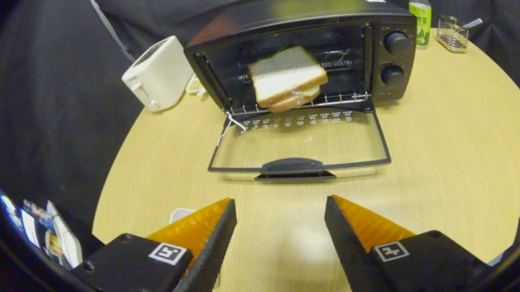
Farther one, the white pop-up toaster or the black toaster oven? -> That would be the white pop-up toaster.
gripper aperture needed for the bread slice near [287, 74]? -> Roughly 99 mm.
